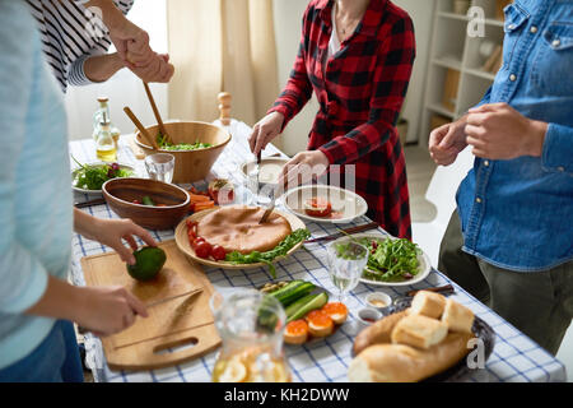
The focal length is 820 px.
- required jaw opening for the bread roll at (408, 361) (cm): 8
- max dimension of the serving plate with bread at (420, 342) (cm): 29
